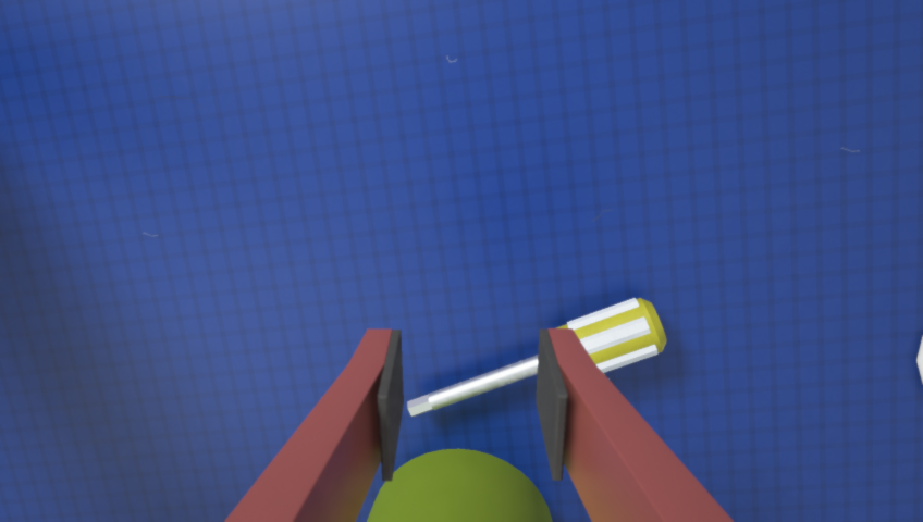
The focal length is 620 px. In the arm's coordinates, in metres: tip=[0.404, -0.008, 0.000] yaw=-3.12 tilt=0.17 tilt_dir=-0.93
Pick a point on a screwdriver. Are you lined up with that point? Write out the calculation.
Screwdriver: pixel (598, 333)
Where the gripper would land: (488, 282)
Offset right in the picture ~ 0.043 m
Offset up in the picture ~ -0.014 m
Picture right, in the arm's axes = (cos(yaw), sin(yaw)) = (cos(-3.12), sin(-3.12)) = (-1.000, -0.022)
Picture up, in the arm's axes = (-sin(yaw), cos(yaw)) = (0.022, -1.000)
Move = offset right * picture right + offset up * picture up = 0.043 * (-1.000, -0.022) + (-0.014) * (0.022, -1.000) = (-0.043, 0.013) m
Goal = tip + move = (0.404, -0.008) + (-0.043, 0.013) = (0.361, 0.005) m
Distance to move = sqrt((-0.043)**2 + 0.013**2) = 0.045 m
Lined up (within 0.02 m)? 0.045 >= 0.02, so no
